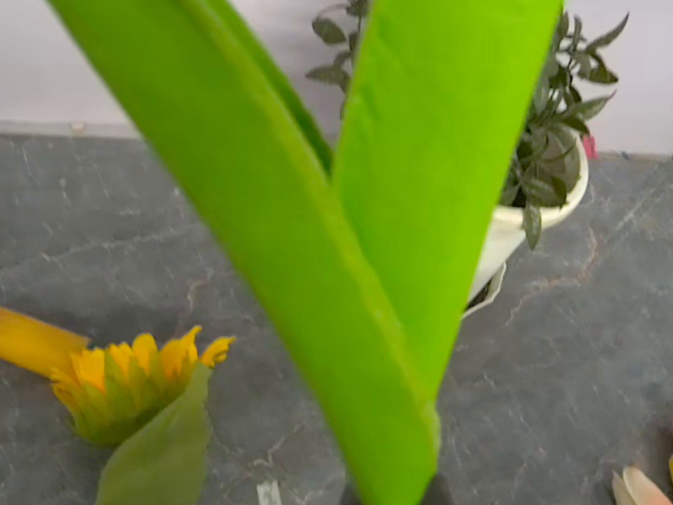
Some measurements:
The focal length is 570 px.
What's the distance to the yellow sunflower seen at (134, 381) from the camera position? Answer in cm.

I'd say 30.1 centimeters.

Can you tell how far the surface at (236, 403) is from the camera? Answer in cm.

It's about 37.2 centimeters away.

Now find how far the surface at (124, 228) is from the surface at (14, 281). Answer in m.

Just about 0.074 meters.

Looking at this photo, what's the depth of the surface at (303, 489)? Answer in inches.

I'd estimate 14.0 inches.

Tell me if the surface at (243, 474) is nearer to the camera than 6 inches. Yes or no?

no

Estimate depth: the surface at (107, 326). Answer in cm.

The camera is 37.9 centimeters from the surface at (107, 326).

